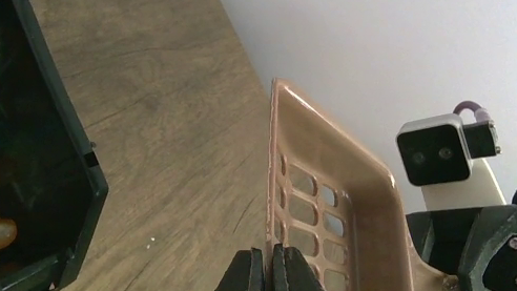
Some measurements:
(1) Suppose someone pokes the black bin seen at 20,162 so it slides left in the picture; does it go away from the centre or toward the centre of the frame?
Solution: away from the centre
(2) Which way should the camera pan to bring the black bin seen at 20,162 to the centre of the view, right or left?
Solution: left
